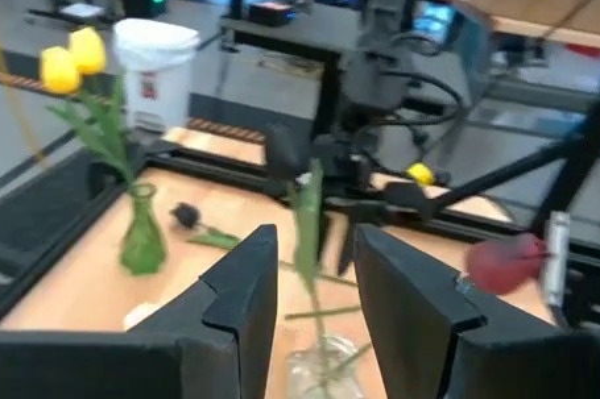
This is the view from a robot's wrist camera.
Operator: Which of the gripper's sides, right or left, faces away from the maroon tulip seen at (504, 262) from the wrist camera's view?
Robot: left
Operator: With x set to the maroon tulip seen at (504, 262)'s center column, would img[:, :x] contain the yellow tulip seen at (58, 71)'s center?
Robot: yes
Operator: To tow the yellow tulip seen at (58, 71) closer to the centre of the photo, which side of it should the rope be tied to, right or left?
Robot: right
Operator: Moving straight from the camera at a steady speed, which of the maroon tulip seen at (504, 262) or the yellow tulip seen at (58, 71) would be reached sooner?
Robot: the maroon tulip
